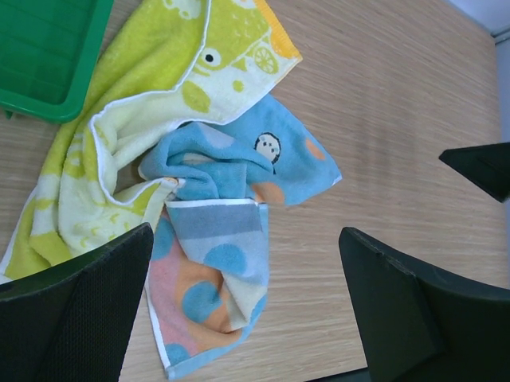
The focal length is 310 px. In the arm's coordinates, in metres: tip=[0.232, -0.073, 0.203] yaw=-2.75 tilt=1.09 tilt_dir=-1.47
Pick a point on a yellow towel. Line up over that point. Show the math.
Yellow towel: pixel (186, 60)
Where the gripper would land: (156, 234)
Error right in the picture ≈ 0.019 m
Error up in the picture ≈ 0.186 m
Picture right, in the arm's axes = (cos(yaw), sin(yaw)) = (cos(-2.75), sin(-2.75)) = (-0.924, -0.382)
Picture up, in the arm's axes = (-sin(yaw), cos(yaw)) = (0.382, -0.924)
Move = error right × picture right + error up × picture up = 0.019 × (-0.924, -0.382) + 0.186 × (0.382, -0.924) = (0.053, -0.179) m
New position = tip + move = (0.232, -0.073) + (0.053, -0.179) = (0.285, -0.252) m
Length of the move = √(0.053² + (-0.179)²) = 0.187 m
Lined up before the move (within 0.02 m)? 0.187 ≥ 0.02, so no
